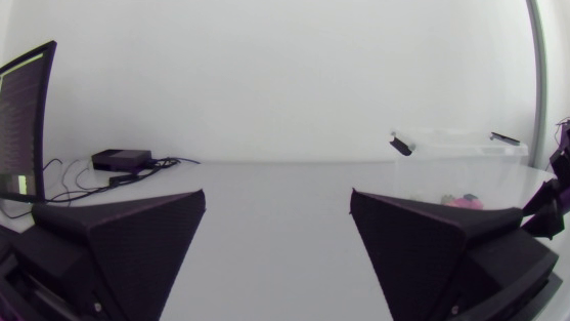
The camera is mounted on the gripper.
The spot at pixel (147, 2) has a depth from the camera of 627 mm.
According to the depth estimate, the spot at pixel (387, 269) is 76 mm from the camera.
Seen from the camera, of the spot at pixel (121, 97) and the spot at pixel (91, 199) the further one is the spot at pixel (121, 97).
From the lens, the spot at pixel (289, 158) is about 809 mm away.
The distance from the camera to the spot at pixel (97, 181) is 585 mm.
